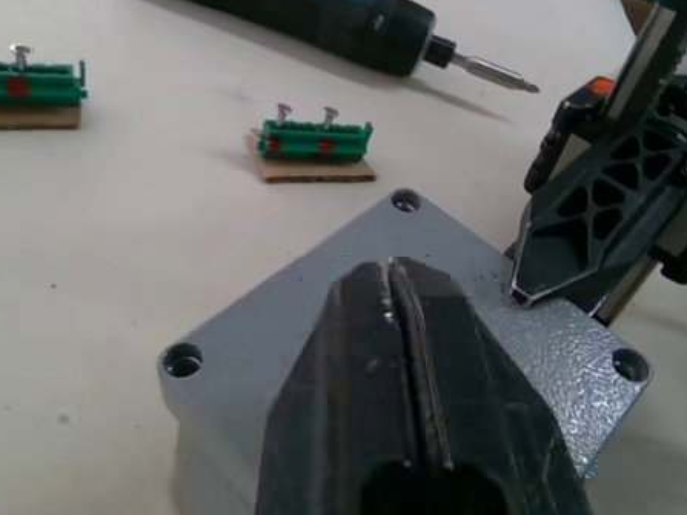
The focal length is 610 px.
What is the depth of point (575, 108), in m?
0.183
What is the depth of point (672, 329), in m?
0.246
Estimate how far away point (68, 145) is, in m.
0.217
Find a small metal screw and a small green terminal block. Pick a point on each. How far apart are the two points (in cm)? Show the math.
Small metal screw: pixel (22, 51), depth ≈ 20.7 cm
Small green terminal block: pixel (285, 140), depth ≈ 23.7 cm
Difference across the image ≈ 9.2 cm
Depth difference = 23.7 - 20.7 = 3.0 cm
Straight-line distance = sqrt(difference across the image^2 + depth difference^2) = sqrt(9.2^2 + 3.0^2) = 9.7 cm
